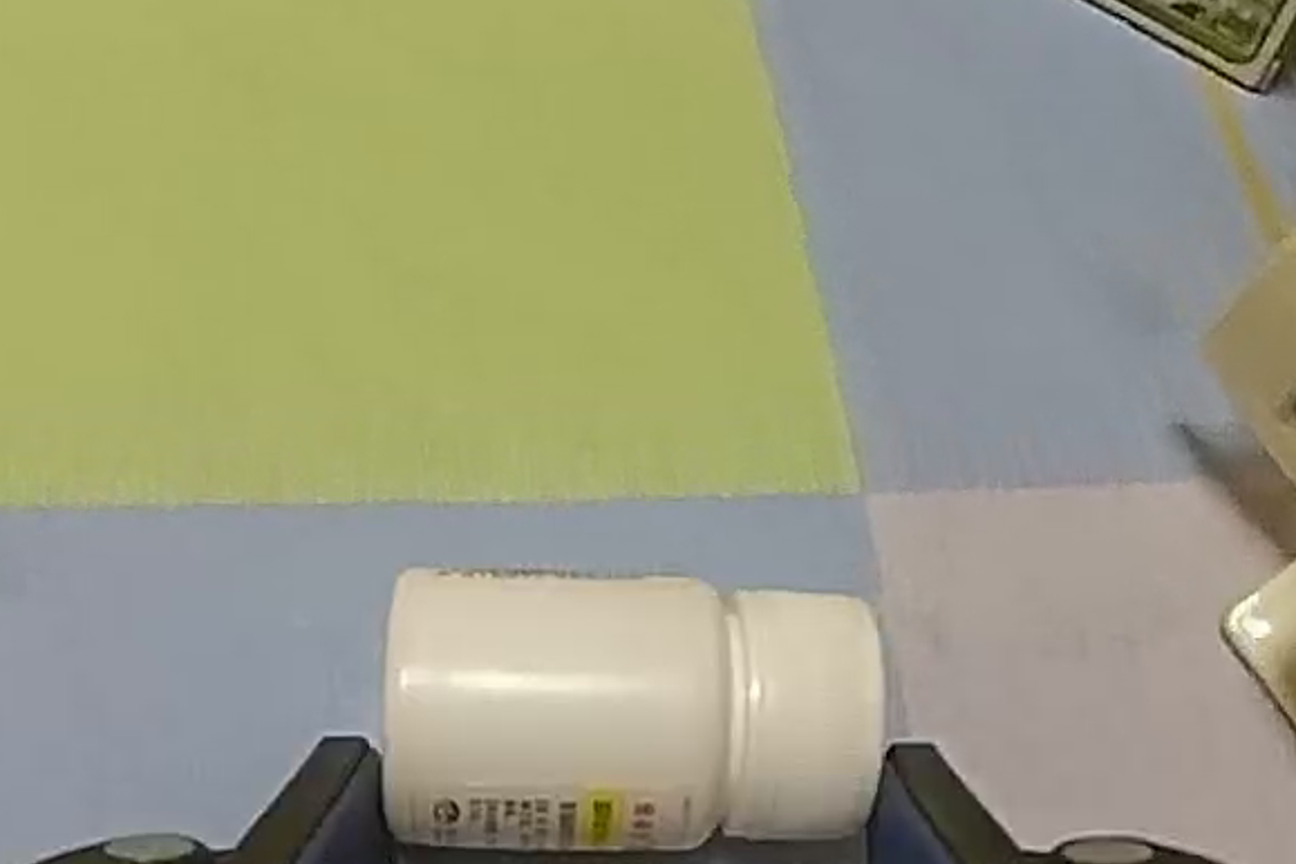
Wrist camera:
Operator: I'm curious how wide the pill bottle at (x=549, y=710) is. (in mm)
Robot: Roughly 26 millimetres
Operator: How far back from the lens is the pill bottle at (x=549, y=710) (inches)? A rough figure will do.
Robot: Roughly 6 inches
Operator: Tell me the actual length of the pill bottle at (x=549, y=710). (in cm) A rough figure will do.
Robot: Roughly 5 centimetres
